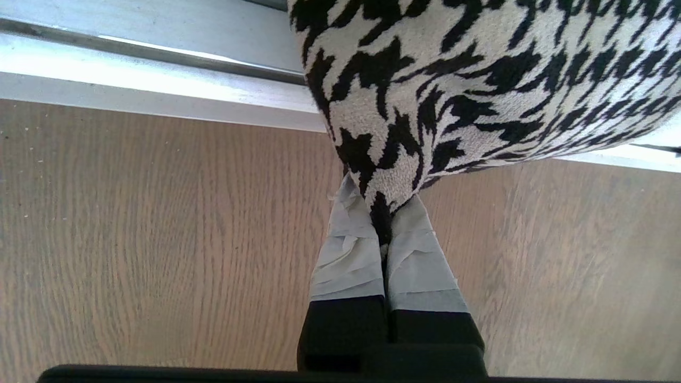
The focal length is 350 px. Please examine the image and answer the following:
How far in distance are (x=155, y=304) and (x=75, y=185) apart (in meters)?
0.112

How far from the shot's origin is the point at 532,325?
604 mm

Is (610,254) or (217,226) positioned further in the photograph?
(610,254)

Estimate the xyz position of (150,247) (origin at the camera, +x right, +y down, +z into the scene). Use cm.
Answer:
(-15.1, 3.9, 27.3)

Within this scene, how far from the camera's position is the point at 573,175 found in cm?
53.6

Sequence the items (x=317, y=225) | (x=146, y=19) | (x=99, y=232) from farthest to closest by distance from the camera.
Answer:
(x=317, y=225) > (x=99, y=232) > (x=146, y=19)

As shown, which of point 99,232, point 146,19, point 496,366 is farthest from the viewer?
point 496,366

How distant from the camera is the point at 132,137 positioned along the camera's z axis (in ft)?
0.814

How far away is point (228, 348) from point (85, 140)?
0.712 feet

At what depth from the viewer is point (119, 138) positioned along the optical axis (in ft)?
0.802

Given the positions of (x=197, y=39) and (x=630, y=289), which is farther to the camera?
(x=630, y=289)

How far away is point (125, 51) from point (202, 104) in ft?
0.151

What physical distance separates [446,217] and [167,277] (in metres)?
0.309

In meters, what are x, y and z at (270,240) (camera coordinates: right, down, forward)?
(-0.066, 0.040, 0.322)

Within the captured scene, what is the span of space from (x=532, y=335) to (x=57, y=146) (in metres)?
0.716

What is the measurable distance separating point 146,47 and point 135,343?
9.31 inches

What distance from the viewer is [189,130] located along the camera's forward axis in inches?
10.43

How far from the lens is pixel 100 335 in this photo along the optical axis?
27.2cm

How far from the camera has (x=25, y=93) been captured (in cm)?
18.6

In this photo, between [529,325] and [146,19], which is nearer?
[146,19]

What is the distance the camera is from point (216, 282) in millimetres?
308

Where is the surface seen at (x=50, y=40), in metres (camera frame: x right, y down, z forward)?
(-0.141, -0.076, 0.167)

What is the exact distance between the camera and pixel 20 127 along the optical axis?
0.218m
